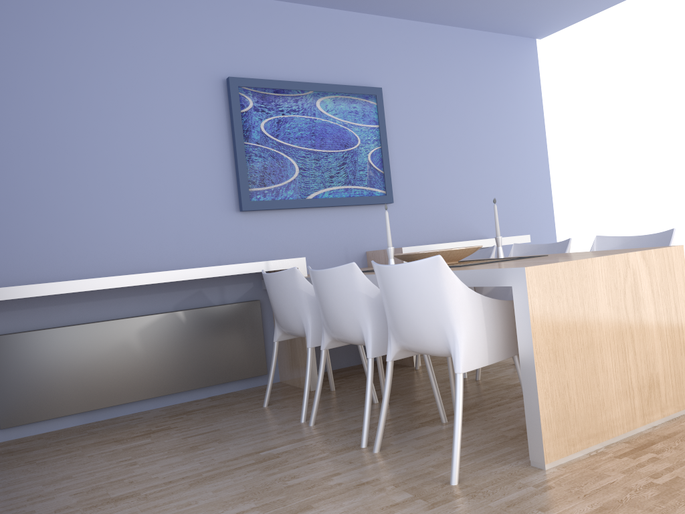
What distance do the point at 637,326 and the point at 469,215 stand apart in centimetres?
278

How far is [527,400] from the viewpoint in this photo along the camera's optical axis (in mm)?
2129

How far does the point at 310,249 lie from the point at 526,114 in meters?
2.64

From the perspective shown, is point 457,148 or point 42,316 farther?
point 457,148

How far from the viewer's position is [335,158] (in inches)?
172

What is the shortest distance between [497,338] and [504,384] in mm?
1292

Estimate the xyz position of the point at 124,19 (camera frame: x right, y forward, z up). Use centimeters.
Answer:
(-136, 371, 149)

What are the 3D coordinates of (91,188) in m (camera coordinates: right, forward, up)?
(-1.50, 3.56, 0.41)

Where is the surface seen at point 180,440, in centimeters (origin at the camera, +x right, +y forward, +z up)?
(-80, 292, -90)

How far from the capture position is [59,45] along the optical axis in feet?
11.5

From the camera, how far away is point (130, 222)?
3.66m

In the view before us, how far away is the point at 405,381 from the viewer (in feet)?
12.3

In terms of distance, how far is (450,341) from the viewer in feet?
7.04

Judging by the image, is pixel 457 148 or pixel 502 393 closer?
pixel 502 393

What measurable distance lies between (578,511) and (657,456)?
550mm

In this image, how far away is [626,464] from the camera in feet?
6.77

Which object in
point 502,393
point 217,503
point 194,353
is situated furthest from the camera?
point 194,353

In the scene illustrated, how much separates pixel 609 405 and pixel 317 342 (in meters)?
1.43

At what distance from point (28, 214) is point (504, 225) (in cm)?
377

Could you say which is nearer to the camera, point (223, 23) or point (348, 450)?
point (348, 450)

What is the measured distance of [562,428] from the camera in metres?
2.14

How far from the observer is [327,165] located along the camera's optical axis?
433 centimetres

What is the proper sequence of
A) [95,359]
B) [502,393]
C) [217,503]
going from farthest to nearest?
[95,359] > [502,393] > [217,503]
